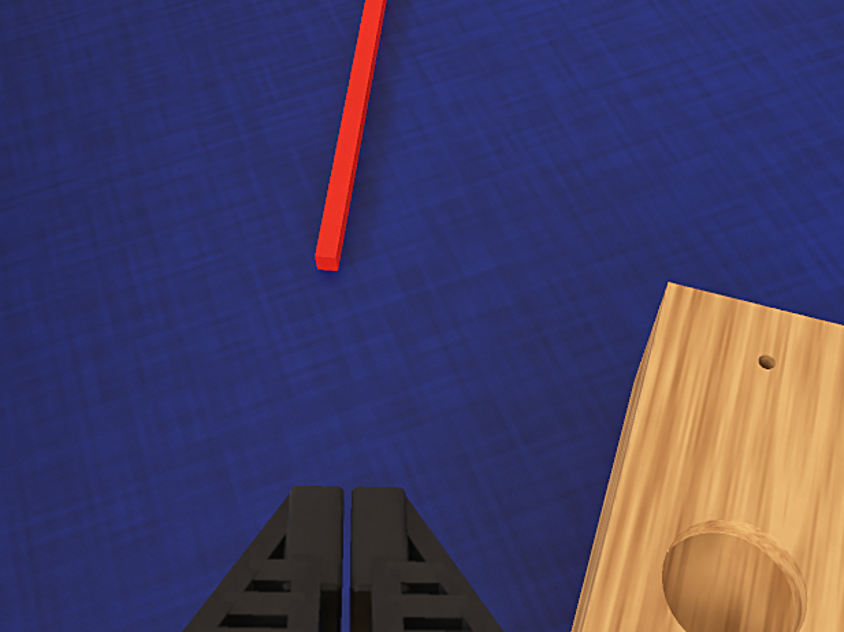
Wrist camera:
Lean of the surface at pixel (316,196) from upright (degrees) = 90 degrees
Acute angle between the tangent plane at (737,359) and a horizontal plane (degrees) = 0 degrees
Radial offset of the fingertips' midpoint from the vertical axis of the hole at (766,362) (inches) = 5.6in
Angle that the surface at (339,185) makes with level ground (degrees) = 1 degree
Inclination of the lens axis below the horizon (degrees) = 58 degrees
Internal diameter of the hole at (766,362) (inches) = 0.2in
